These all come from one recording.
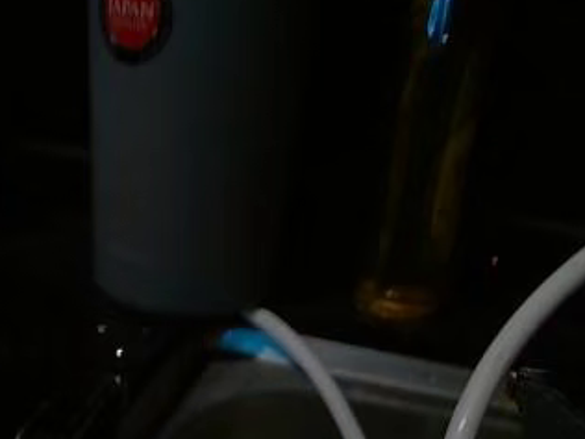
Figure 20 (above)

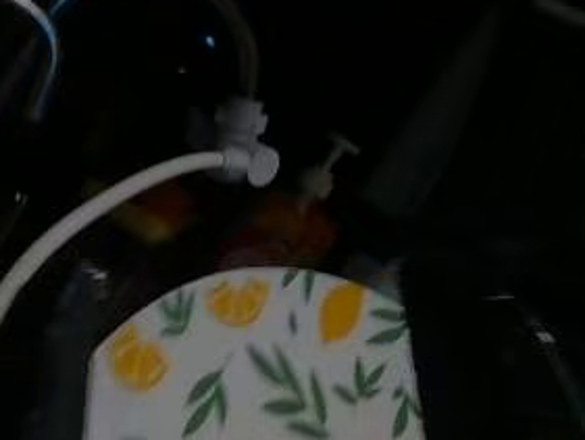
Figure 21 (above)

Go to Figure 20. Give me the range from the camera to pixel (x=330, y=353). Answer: Pixel (x=330, y=353) lies at roughly 43.5 cm from the camera.
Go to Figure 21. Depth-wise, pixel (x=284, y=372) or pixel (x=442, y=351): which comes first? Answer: Measured from the camera, the closer of pixel (x=284, y=372) and pixel (x=442, y=351) is pixel (x=442, y=351).
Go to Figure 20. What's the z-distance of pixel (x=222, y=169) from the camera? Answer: Looking through the camera, pixel (x=222, y=169) is about 39.4 cm away.
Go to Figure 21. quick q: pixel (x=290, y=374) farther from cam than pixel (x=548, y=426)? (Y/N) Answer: Y
